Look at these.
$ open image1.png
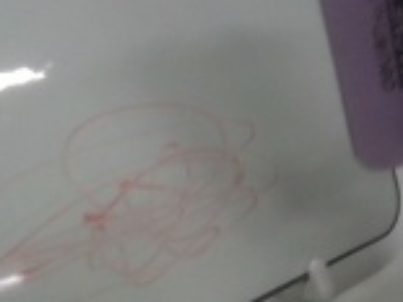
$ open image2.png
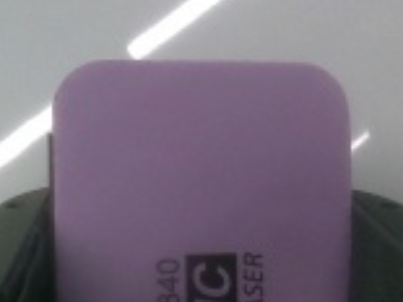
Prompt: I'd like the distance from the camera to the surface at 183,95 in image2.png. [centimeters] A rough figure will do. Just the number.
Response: 9

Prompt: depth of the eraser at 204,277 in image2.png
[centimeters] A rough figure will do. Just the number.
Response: 9

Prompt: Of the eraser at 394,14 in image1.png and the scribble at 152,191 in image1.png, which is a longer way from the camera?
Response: scribble

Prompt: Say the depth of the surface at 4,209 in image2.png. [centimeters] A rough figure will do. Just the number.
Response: 9

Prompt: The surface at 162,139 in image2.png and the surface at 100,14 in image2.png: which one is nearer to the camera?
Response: surface at 162,139 in image2.png

